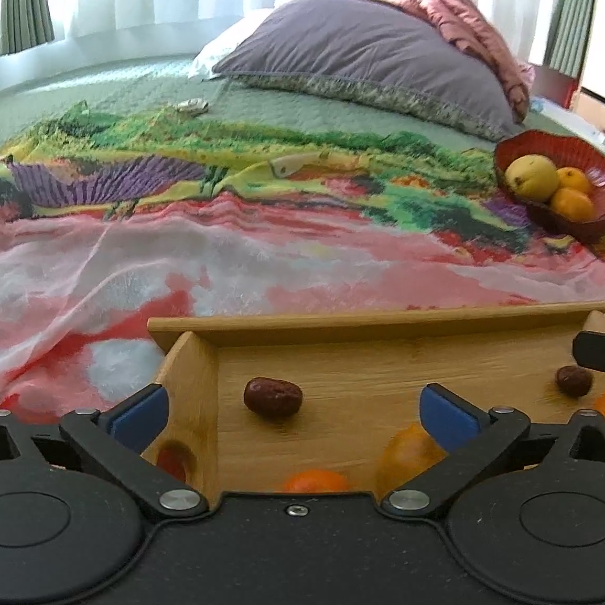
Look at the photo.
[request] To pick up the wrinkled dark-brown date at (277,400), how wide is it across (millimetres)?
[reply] 30mm.
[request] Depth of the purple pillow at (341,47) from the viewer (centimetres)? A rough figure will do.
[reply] 71cm.
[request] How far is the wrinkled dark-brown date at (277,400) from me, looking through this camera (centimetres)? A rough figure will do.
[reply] 20cm.
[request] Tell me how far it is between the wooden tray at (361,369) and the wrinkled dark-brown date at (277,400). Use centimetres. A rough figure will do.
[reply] 6cm.
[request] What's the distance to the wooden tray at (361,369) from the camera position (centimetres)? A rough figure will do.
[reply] 23cm.
